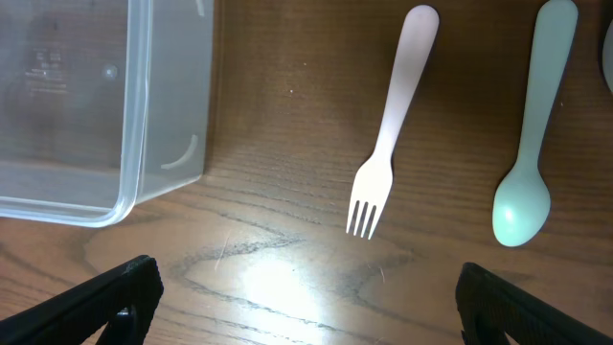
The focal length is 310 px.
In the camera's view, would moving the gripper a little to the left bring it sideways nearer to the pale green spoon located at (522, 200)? No
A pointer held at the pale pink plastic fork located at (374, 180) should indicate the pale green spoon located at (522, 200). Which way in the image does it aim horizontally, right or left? Right
